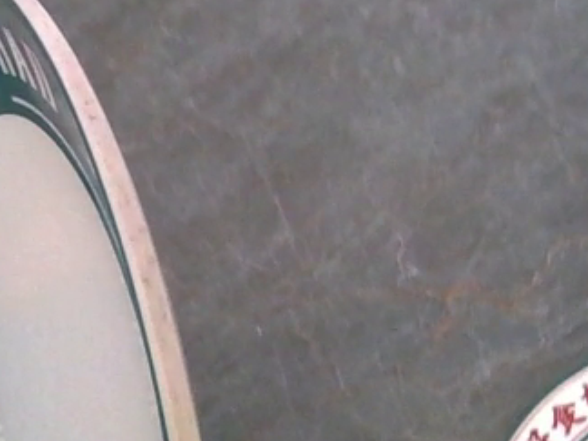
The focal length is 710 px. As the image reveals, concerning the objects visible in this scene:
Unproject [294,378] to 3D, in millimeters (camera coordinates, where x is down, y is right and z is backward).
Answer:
(72, 0, -318)

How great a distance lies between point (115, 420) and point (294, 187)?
8.99 inches

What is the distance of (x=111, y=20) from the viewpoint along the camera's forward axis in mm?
422

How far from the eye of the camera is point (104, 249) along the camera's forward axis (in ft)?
0.416

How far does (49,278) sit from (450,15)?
28.0 centimetres

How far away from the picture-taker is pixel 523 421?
277 mm

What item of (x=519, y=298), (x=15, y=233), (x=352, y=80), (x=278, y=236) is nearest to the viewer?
(x=15, y=233)

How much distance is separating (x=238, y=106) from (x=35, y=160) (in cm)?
24.5

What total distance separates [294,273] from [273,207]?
0.036m

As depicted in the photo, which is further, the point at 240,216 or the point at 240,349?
the point at 240,216

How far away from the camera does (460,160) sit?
0.340 m

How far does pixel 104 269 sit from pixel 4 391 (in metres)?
0.074

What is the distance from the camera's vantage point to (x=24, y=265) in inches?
6.26

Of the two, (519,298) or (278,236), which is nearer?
(519,298)

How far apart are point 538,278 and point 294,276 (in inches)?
4.16

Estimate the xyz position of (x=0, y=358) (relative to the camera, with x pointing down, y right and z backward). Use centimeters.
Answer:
(3.6, -7.7, -17.7)

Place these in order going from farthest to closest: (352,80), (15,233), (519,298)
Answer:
(352,80) → (519,298) → (15,233)

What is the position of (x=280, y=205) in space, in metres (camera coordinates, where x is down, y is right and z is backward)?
(-0.007, -0.007, -0.352)

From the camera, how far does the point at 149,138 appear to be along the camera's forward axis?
38.5 centimetres

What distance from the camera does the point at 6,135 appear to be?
14.7 centimetres

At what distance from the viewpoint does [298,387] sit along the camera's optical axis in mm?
317

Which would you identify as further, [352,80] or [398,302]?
[352,80]

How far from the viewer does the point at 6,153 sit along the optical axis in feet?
0.494
